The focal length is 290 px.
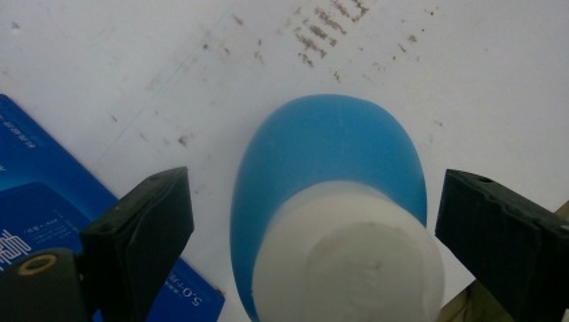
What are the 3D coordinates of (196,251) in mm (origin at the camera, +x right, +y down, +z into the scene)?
(-75, 77, 247)

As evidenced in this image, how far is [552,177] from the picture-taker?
23.3 cm

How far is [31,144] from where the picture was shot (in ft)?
0.690

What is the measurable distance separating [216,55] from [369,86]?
0.121 meters

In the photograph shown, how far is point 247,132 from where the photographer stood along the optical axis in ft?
0.764

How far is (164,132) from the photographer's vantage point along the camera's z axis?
9.20 inches

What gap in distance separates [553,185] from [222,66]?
282 millimetres

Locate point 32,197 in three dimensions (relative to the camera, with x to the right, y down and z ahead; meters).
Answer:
(-0.155, 0.023, 0.178)

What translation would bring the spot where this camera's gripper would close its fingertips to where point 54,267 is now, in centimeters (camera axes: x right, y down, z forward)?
(-5.6, 1.4, -5.6)

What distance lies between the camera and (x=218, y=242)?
246 mm

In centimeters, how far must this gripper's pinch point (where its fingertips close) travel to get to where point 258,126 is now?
12.7

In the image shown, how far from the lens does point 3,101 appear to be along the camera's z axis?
0.223 meters

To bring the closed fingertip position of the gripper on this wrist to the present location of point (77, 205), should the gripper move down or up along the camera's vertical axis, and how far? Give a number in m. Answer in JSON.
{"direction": "down", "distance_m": 0.023}

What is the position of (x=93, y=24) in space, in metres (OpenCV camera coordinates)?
(-0.148, -0.106, 0.224)

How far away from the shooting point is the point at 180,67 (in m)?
0.227

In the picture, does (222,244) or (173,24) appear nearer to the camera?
(173,24)

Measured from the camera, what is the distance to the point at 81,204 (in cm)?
20.4

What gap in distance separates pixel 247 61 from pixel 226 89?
0.090 feet

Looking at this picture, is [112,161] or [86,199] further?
[112,161]

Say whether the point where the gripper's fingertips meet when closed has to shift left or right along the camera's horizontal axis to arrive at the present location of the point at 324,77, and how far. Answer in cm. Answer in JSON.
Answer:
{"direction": "right", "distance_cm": 2.1}

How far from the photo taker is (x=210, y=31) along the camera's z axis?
0.223 meters

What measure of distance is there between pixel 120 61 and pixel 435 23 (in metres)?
0.245

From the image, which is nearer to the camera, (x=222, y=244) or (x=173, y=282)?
(x=173, y=282)

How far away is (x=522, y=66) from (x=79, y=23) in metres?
0.343

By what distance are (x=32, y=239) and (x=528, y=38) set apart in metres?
0.356
